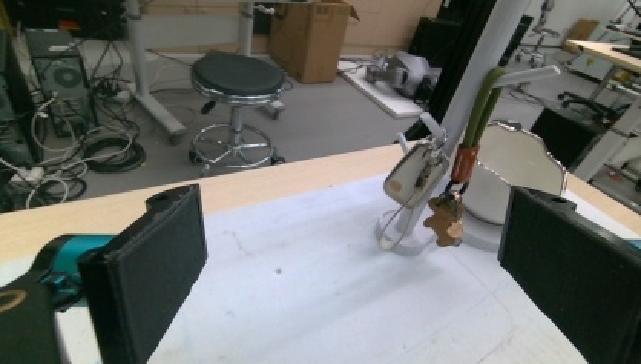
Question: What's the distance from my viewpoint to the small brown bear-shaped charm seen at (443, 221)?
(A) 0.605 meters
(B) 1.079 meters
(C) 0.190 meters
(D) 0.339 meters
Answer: D

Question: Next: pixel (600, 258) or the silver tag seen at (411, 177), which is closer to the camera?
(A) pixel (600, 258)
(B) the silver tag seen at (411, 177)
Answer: A

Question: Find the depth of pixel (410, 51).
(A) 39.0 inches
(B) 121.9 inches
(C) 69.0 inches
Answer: B

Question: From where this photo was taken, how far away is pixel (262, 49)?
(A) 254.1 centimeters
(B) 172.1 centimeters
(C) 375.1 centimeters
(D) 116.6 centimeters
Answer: A

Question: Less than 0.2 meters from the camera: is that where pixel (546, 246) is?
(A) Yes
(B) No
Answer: A

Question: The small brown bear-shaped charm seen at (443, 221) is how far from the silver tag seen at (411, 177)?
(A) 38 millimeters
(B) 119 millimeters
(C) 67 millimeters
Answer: C

